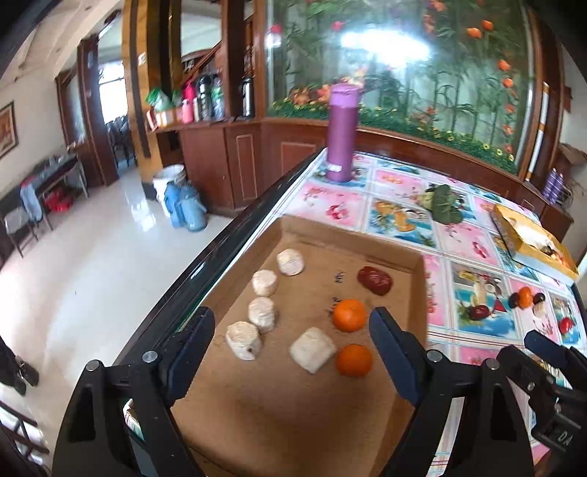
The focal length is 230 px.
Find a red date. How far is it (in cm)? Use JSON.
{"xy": [376, 280], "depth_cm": 24.3}
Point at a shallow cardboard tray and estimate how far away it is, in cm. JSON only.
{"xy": [259, 418], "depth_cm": 14.9}
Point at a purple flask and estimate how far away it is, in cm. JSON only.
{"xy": [345, 95], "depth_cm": 35.9}
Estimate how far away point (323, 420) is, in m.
0.147
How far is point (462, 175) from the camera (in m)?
1.026
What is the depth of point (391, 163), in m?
0.560
